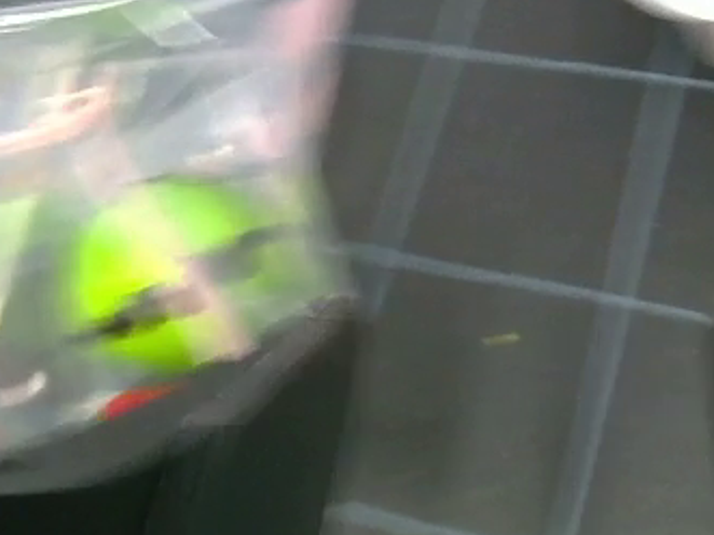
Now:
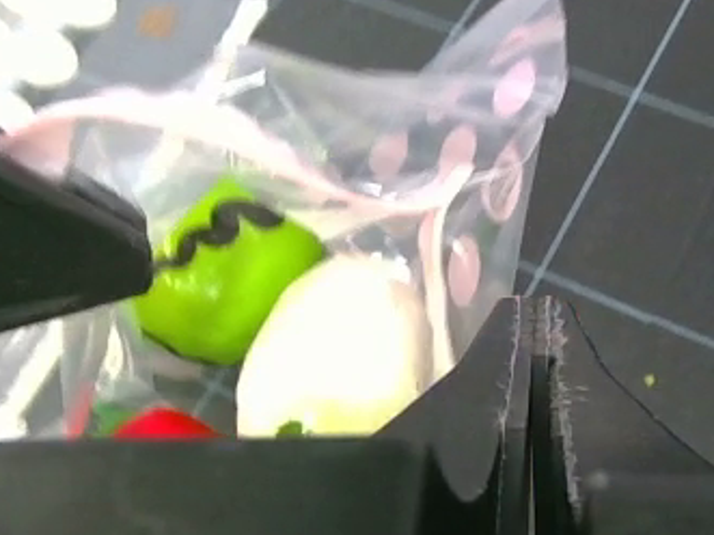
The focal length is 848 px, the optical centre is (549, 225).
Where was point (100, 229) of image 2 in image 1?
moved
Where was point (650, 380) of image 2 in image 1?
[510, 338]
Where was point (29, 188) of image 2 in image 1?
out of view
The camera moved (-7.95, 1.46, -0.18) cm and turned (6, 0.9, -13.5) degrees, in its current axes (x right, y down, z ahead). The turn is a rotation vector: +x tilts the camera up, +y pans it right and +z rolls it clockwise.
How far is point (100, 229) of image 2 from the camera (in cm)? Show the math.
In image 1: it moved, so can't triangulate
Depth by eye ≈ 15.9 cm
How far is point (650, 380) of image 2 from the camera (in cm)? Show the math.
In image 1: (510, 338)
Lens distortion: small
Without the rotation = (510, 338) rotated by (-6, -0.9, 13.5) degrees = (459, 415)
Shift in x = 459 − 650 = -191 px
Pixels from centre = 459 − 549 = -90 px
Depth = (focal length × move right − pixels from centre × move ahead) / shift = (848 × (-7.95) − (-90) × (-0.18)) / (-191) = (-6741.6 − 16.2) / (-191) = -6757.8 / (-191) = 35.4 cm
